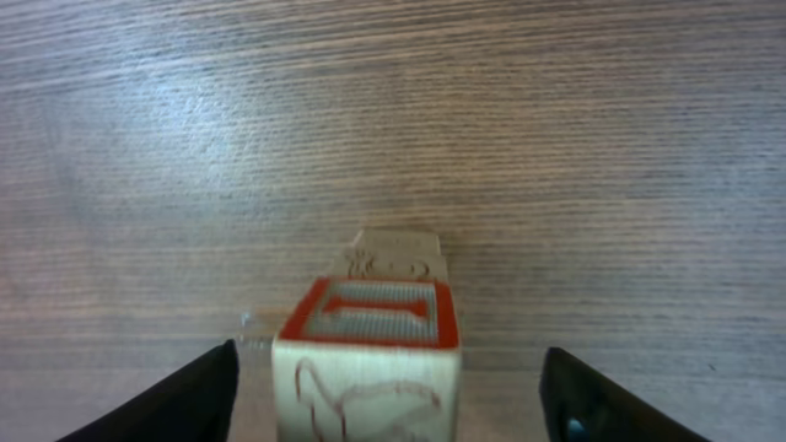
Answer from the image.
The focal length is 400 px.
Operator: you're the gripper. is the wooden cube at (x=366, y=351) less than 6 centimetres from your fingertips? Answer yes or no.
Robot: yes
